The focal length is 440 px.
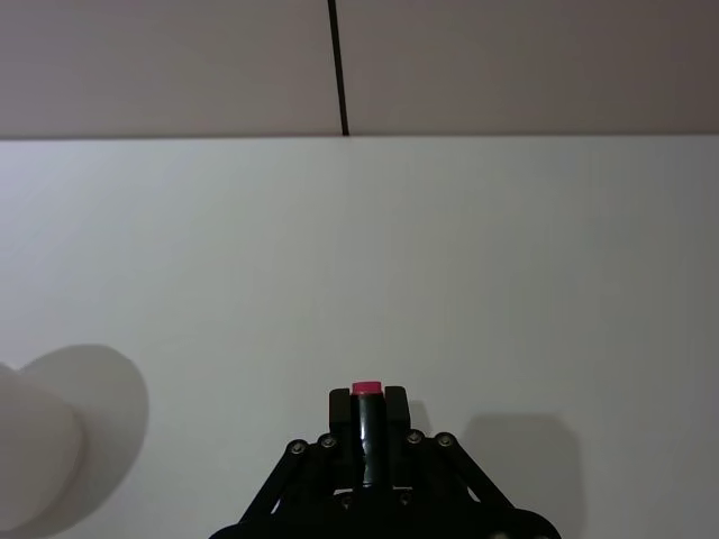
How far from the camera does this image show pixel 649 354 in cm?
30.3

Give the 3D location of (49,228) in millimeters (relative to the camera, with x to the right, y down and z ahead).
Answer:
(-255, -34, 358)

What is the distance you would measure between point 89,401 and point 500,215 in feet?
1.075

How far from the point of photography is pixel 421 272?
1.098 ft

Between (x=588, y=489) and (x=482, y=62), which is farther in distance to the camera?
(x=482, y=62)

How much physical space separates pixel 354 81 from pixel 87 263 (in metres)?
0.255

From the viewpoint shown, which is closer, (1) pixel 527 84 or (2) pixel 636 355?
(2) pixel 636 355

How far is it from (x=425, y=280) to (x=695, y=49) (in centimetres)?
25.7

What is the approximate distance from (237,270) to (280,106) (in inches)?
5.81

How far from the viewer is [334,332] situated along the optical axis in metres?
0.312

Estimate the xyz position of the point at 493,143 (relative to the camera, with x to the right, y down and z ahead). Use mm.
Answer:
(113, -108, 377)

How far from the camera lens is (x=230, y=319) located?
313mm

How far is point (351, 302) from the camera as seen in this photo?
0.322 meters

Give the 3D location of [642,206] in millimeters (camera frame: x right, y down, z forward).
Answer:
(227, -51, 354)

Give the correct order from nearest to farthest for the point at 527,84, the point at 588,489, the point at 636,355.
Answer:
the point at 588,489 < the point at 636,355 < the point at 527,84

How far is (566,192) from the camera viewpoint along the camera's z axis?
36.0 centimetres

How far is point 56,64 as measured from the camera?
340 millimetres

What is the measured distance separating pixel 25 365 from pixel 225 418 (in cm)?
14.9

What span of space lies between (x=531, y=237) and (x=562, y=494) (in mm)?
181

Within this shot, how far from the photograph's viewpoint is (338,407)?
162 mm

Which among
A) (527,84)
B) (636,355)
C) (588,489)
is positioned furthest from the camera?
(527,84)

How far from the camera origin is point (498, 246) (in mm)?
343
